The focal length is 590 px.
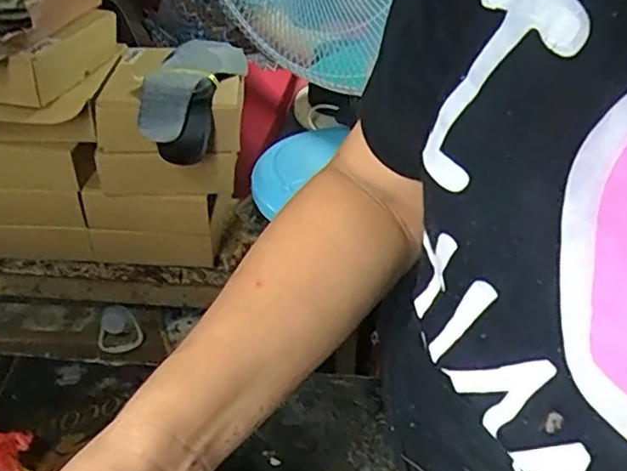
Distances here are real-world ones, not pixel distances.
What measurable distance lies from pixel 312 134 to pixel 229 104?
0.137 m

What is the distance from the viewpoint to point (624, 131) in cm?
18.5

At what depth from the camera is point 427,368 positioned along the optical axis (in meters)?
0.293

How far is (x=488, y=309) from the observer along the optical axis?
0.808 ft

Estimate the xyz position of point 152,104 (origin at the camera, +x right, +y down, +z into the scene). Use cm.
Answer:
(-21.9, -17.7, 79.3)

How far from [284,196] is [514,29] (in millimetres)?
615

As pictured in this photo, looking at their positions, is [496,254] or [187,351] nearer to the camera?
[496,254]

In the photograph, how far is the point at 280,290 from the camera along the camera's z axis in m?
0.321

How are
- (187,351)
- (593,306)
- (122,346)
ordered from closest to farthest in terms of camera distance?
(593,306) < (187,351) < (122,346)

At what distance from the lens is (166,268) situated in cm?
101.0

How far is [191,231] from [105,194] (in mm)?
145

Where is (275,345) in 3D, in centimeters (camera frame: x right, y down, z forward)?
(-2.0, 5.9, 31.4)

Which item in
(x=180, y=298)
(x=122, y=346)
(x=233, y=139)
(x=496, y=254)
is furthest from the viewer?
(x=122, y=346)

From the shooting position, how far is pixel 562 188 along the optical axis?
205mm

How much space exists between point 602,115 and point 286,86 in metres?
1.307

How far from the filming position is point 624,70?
181mm

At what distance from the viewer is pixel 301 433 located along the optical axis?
0.434m

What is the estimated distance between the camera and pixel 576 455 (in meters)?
0.197

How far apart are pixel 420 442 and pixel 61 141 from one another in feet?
2.499

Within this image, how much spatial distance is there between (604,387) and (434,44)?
0.540 ft

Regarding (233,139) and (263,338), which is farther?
(233,139)

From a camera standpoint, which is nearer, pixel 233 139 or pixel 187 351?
pixel 187 351

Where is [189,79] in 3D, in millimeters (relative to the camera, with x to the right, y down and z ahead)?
(-177, -223, 836)
